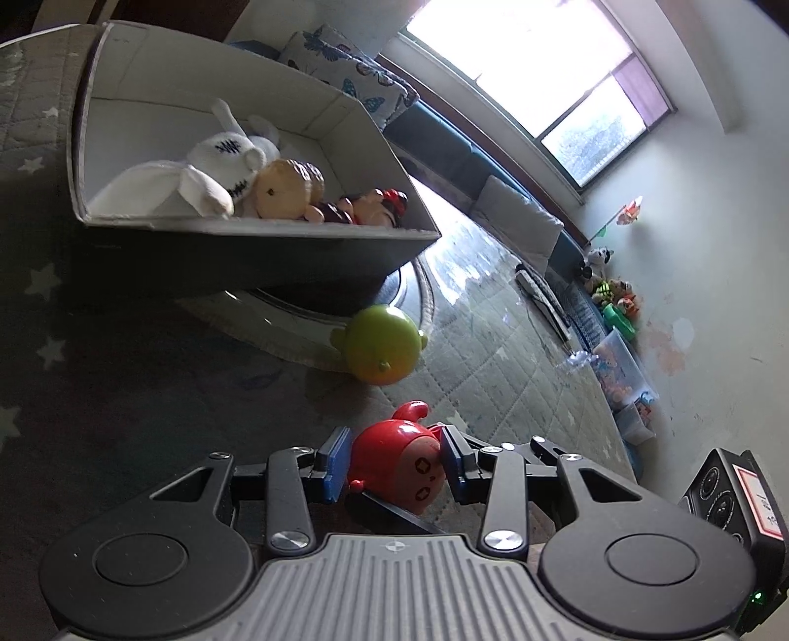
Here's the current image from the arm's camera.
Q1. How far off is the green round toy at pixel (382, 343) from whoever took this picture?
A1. 20.2cm.

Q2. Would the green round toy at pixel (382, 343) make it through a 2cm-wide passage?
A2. Nope.

